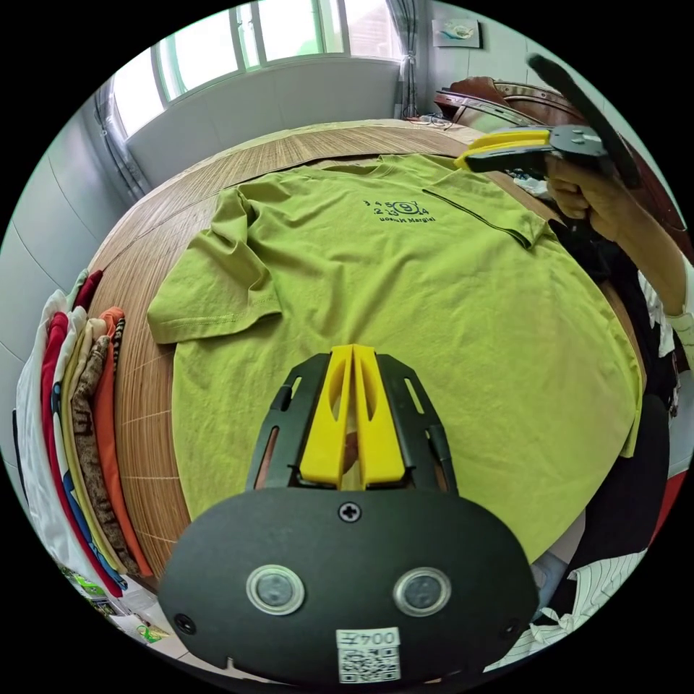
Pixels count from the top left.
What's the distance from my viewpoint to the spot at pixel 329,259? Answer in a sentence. The range from the camera to the spot at pixel 329,259 is 22.8 cm.
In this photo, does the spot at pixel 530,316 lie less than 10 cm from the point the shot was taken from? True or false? False.
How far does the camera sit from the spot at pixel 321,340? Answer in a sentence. Seen from the camera, the spot at pixel 321,340 lies at a depth of 18.8 cm.
